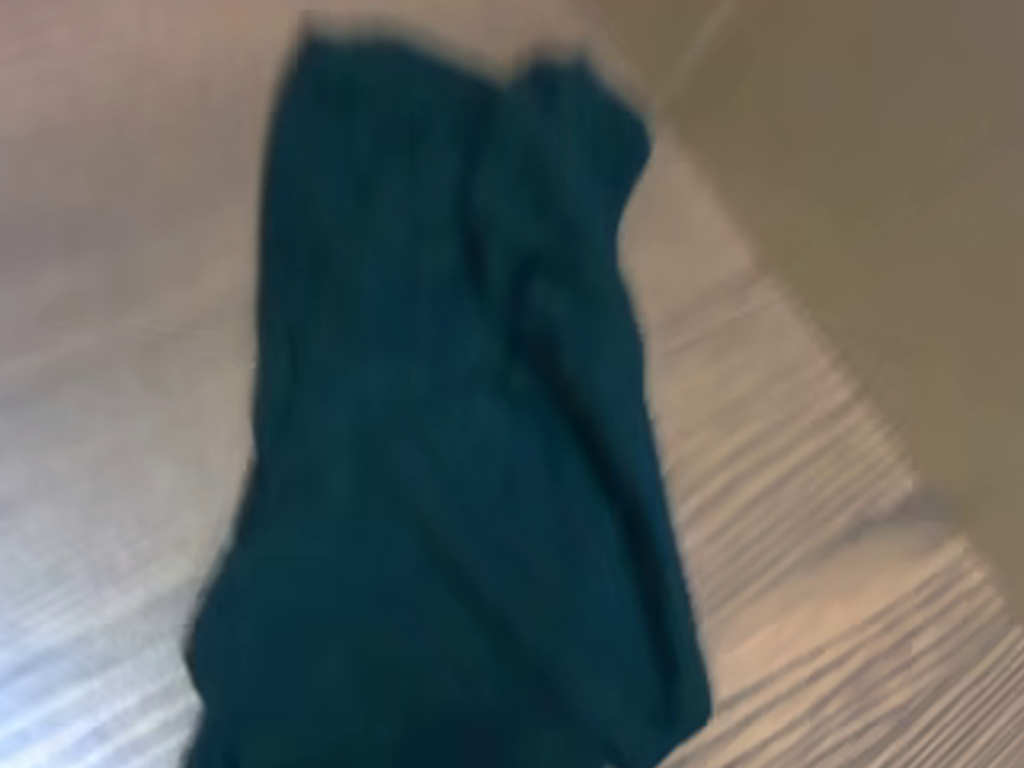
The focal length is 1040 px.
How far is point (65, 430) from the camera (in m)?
0.341
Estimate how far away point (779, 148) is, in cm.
43.6
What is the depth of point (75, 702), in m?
0.315
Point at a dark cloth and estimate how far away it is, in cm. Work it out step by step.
Pixel: (446, 657)
Edge pixels: (232, 539), (690, 612)
Apparent span = √((690 - 232)² + (612 - 539)²) = 464 px
Real span ≈ 16.5 cm
Distance = focal length · real span / apparent span = 1040 · 16.5 / 464 = 37.0 cm
